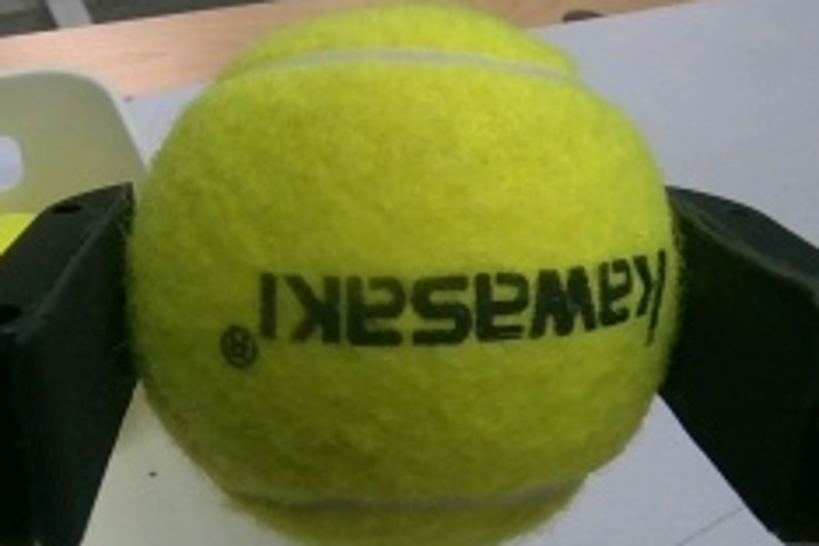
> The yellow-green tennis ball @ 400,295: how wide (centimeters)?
5.3 cm.
